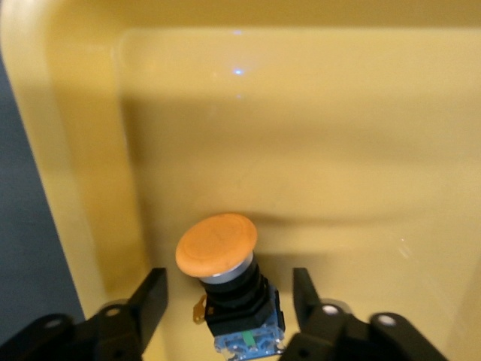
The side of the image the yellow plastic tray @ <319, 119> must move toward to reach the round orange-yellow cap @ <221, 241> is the left.
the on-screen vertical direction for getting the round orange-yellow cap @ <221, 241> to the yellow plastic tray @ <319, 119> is up
